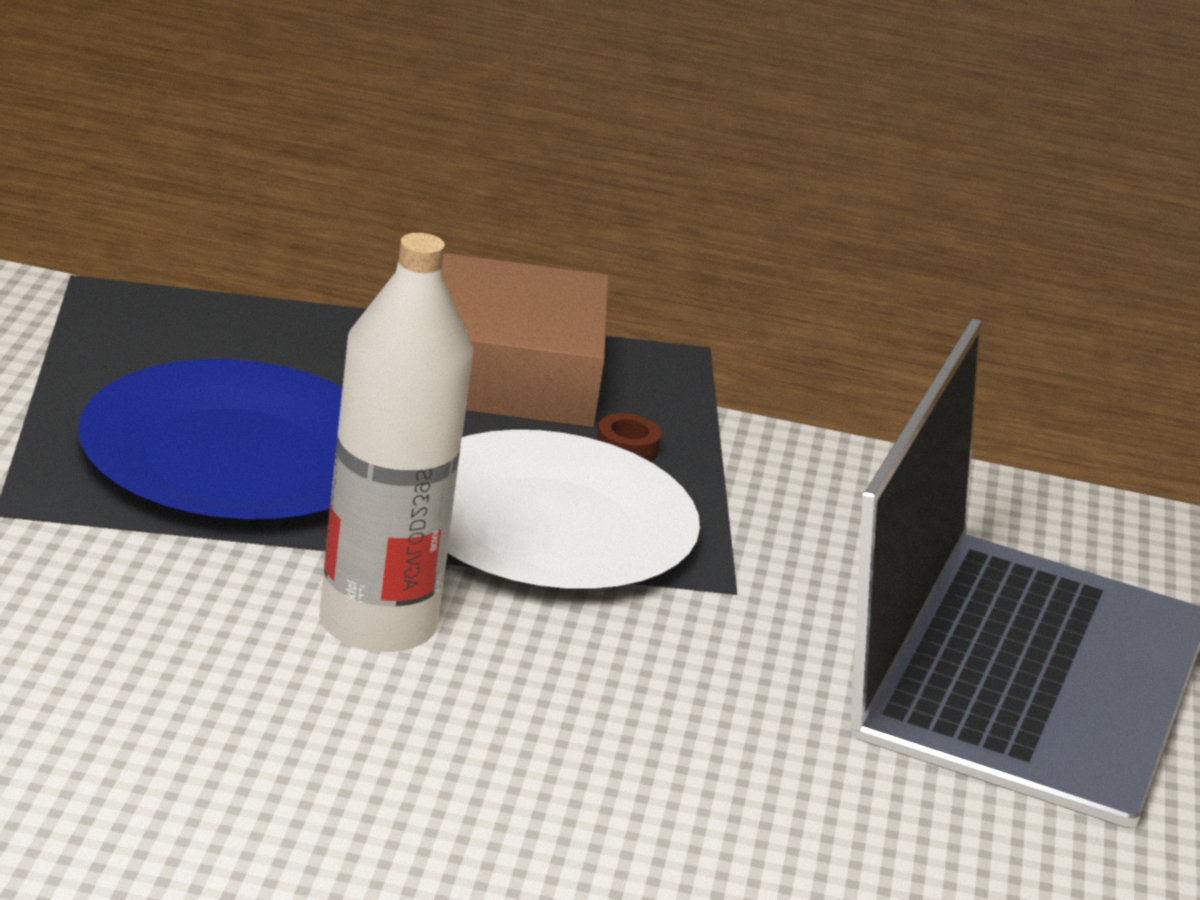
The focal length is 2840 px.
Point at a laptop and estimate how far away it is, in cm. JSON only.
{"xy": [1004, 635], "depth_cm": 217.6}
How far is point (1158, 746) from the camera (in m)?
2.074
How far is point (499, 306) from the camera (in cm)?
240.8
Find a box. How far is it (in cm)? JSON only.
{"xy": [531, 337], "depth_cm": 236.7}
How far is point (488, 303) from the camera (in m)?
2.410
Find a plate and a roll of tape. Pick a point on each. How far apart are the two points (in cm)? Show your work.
Plate: pixel (566, 511), depth ≈ 225.6 cm
Roll of tape: pixel (631, 434), depth ≈ 237.5 cm
Offset in the image plane ≈ 8.2 cm
Depth offset = 237.5 − 225.6 = 11.9 cm
Straight-line distance = √(offset in the image plane² + depth offset²) = √(8.2² + 11.9²) = 14.5 cm
